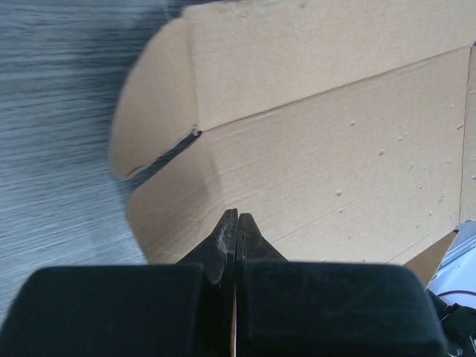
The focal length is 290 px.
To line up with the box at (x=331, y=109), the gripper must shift right.
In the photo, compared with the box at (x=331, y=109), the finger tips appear lower.
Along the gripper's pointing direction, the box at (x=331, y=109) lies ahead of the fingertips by 2.8 inches.
